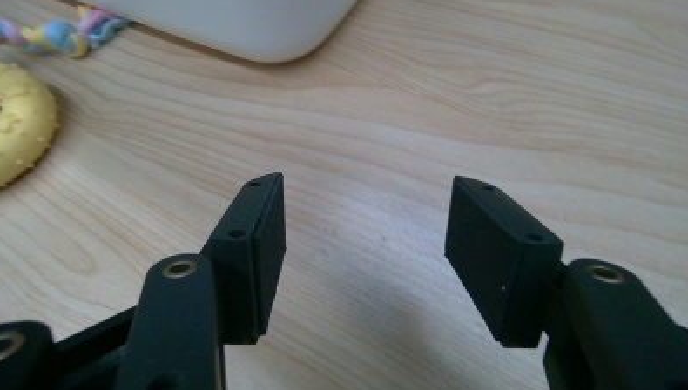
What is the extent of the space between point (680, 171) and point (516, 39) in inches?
3.70

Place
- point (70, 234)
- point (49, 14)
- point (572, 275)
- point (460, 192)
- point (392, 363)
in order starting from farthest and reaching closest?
1. point (49, 14)
2. point (70, 234)
3. point (392, 363)
4. point (460, 192)
5. point (572, 275)

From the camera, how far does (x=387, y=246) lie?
143mm

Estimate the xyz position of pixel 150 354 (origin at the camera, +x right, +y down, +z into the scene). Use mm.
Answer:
(-26, 21, 50)

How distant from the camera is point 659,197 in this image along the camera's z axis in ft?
0.495

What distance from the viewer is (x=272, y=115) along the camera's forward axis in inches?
6.85

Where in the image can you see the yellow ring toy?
[6,140]

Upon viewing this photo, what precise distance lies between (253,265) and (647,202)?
0.512ft

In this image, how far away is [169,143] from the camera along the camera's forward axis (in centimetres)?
16.8

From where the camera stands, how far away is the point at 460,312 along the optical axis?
0.131 meters

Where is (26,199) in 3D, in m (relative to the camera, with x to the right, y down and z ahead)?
(-0.134, 0.002, 0.155)

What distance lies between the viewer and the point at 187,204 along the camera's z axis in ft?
0.501

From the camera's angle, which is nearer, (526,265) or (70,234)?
(526,265)

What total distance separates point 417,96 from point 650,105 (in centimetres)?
10.5

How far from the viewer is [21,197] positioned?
156 mm

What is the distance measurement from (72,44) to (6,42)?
0.111 ft

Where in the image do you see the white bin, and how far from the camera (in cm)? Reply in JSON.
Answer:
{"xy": [230, 11], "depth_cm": 15.3}

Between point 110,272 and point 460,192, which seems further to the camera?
point 110,272

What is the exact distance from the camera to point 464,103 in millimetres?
175
